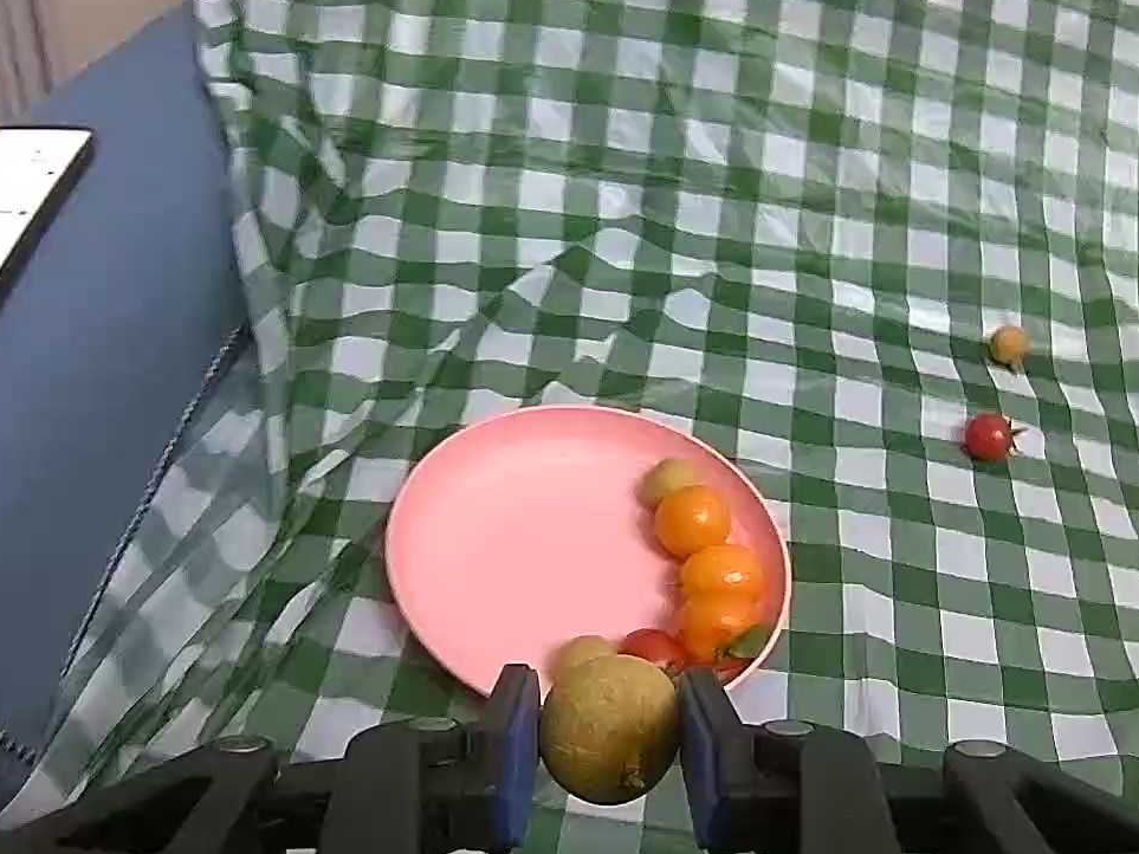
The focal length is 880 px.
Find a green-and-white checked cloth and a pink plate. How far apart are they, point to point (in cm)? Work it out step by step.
Green-and-white checked cloth: at (685, 64), depth ≈ 62.6 cm
Pink plate: at (521, 544), depth ≈ 44.1 cm
Offset in the image plane ≈ 36.5 cm
Depth offset = 62.6 - 44.1 = 18.5 cm
Distance = sqrt(offset in the image plane^2 + depth offset^2) = sqrt(36.5^2 + 18.5^2) = 40.9 cm
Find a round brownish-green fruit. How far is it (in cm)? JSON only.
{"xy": [607, 726], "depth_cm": 12.6}
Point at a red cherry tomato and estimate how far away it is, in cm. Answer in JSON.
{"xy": [988, 438], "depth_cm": 52.6}
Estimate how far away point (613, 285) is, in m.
0.60
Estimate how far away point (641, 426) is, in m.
0.49
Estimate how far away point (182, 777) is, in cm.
8.3
